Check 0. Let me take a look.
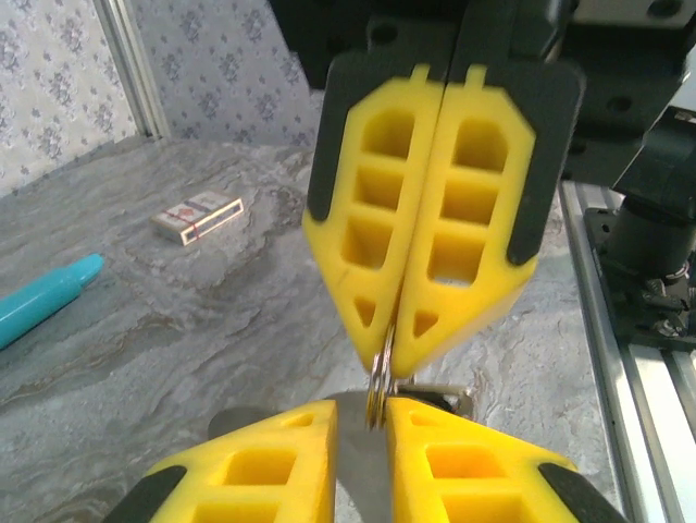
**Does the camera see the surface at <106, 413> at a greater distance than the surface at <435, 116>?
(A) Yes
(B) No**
A

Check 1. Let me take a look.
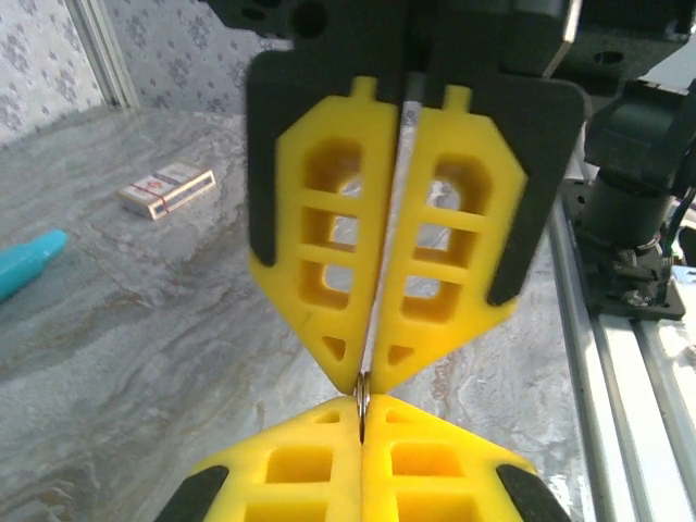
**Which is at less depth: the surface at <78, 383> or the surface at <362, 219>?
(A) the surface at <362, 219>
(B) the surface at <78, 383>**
A

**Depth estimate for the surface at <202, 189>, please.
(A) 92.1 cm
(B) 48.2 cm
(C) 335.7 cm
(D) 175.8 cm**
B

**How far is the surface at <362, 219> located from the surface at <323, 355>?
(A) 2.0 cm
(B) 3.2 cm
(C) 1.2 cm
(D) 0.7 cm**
B

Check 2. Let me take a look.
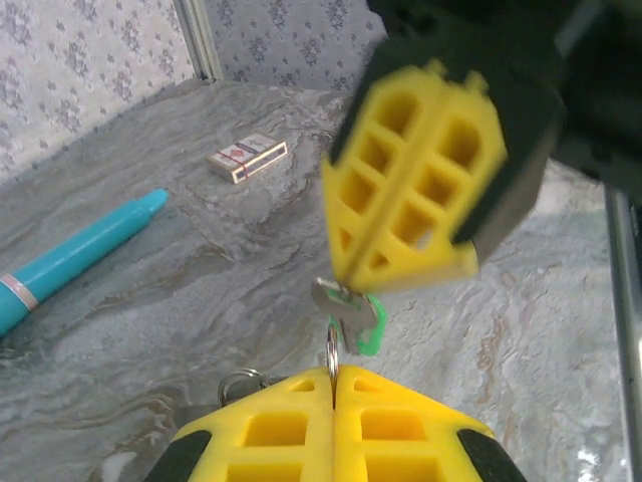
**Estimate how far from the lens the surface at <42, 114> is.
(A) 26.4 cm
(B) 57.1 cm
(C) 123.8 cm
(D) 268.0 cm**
B

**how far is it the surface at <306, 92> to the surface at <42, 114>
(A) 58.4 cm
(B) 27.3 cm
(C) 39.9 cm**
C

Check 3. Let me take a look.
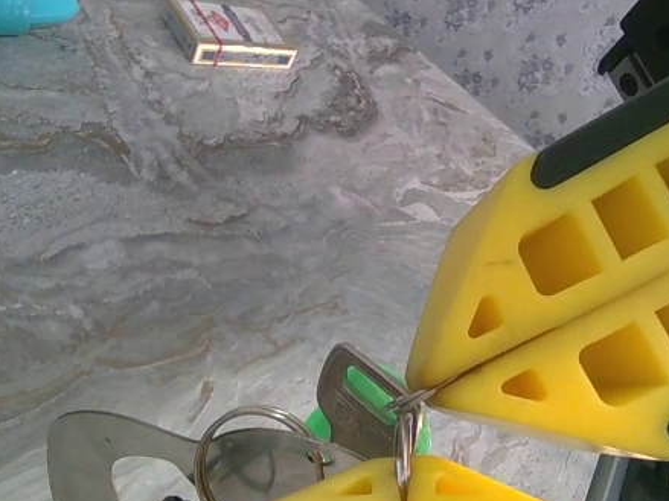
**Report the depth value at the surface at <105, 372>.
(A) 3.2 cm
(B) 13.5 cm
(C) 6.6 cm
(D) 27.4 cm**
D

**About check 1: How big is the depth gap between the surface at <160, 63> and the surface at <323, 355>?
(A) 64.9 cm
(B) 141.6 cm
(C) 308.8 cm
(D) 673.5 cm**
A

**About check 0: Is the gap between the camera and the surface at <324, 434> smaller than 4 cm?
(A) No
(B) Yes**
A

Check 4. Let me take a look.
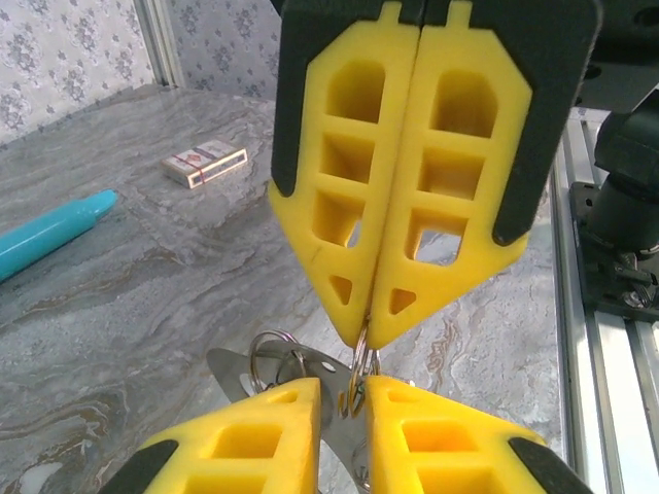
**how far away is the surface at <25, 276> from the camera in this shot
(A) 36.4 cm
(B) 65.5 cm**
A

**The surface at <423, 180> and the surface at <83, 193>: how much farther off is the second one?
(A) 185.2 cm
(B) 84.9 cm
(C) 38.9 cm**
C

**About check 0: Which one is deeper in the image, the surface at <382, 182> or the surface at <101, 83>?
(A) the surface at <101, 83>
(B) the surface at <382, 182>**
A

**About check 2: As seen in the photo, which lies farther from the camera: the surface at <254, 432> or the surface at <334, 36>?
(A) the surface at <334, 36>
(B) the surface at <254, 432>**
A

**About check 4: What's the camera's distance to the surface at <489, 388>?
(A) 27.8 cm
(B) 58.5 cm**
A

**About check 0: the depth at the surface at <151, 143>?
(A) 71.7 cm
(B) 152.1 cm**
A

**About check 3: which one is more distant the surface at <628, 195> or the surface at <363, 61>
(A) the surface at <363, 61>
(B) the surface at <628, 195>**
A

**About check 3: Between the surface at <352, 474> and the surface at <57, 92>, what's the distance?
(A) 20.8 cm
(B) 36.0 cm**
B

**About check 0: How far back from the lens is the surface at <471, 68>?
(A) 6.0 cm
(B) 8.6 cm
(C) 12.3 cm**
B

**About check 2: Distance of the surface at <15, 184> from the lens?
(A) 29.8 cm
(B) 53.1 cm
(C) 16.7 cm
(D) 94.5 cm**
B

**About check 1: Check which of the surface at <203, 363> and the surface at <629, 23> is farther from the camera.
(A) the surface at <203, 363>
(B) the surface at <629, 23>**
A

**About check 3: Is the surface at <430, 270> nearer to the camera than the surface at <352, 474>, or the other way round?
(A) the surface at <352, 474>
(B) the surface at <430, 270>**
A

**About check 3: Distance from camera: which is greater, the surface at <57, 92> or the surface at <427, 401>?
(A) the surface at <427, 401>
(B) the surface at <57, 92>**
B

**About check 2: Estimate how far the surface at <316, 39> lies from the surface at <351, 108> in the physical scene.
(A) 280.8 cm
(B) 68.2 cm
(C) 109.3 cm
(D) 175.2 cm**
B

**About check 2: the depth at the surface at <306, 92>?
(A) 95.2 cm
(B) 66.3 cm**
B

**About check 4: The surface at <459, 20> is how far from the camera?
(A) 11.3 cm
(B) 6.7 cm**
B

